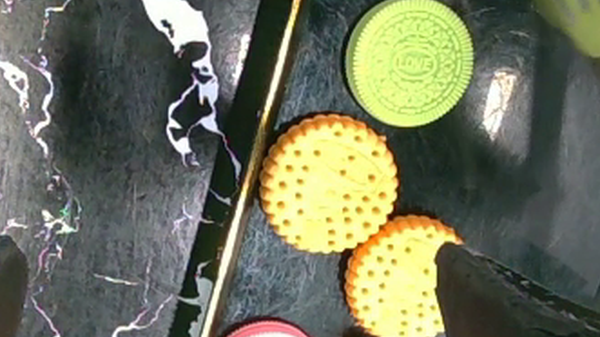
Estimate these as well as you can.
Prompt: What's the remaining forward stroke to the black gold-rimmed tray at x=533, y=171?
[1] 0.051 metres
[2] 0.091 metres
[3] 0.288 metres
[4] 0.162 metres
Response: 2

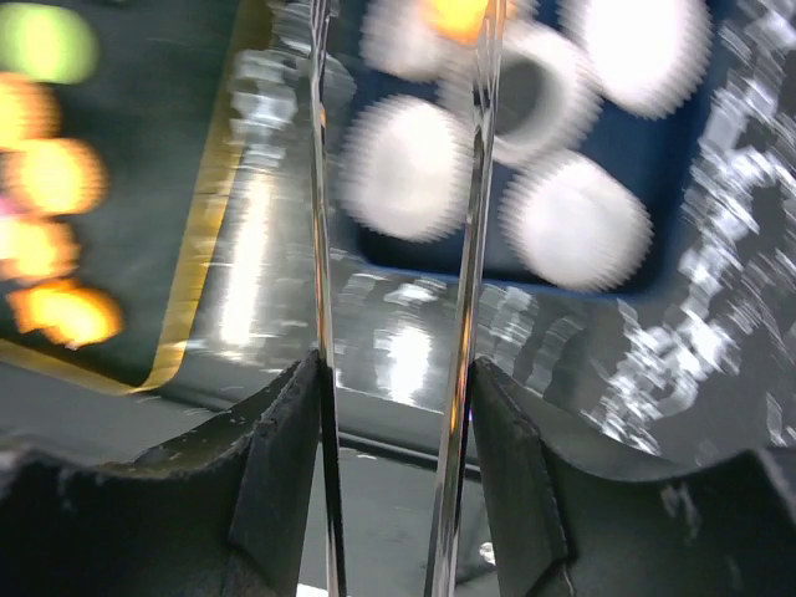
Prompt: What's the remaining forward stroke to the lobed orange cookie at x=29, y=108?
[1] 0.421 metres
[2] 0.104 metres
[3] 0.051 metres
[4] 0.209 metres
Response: 4

